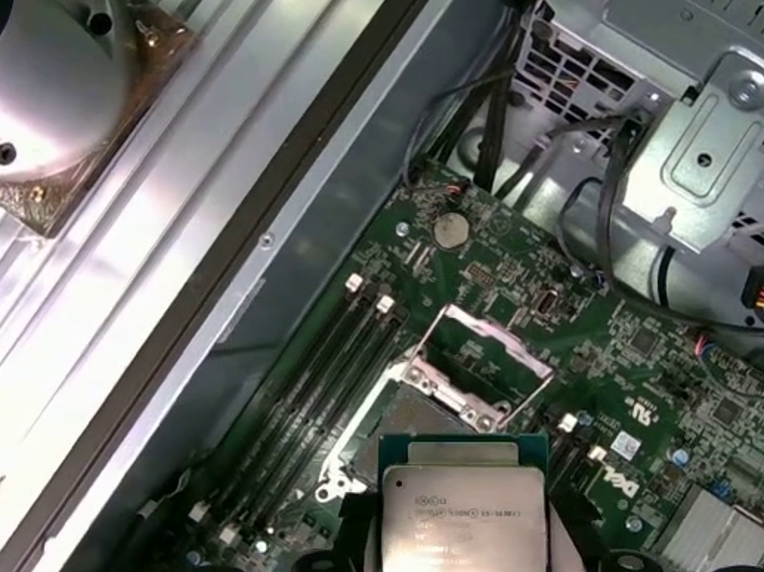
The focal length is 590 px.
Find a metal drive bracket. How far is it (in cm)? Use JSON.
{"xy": [696, 169], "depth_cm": 24.9}
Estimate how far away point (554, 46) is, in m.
0.28
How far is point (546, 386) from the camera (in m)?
0.32
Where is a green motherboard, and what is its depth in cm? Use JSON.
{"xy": [650, 442], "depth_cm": 31.8}
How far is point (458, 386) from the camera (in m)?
0.32
